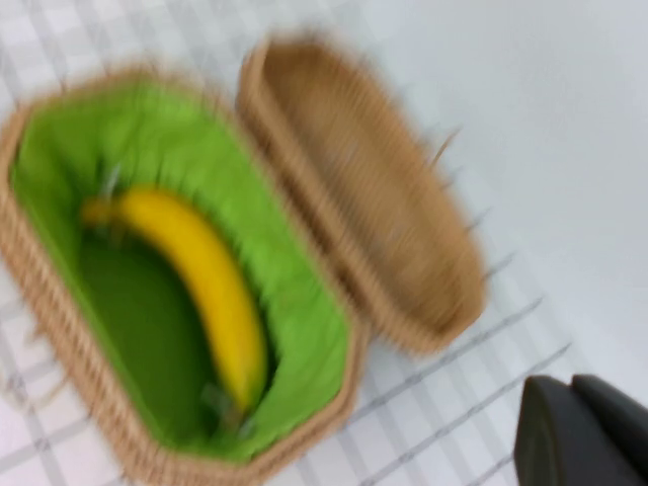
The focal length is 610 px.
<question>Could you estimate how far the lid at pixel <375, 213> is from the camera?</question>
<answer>It's roughly 0.555 metres from the lens.</answer>
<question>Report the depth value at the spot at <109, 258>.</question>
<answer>Somewhere near 0.468 metres.</answer>
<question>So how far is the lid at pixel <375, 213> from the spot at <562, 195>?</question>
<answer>Roughly 0.185 metres in a straight line.</answer>
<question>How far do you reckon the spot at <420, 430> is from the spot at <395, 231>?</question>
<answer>I get 0.174 metres.</answer>
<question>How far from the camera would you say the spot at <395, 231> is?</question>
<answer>I'd say 0.553 metres.</answer>
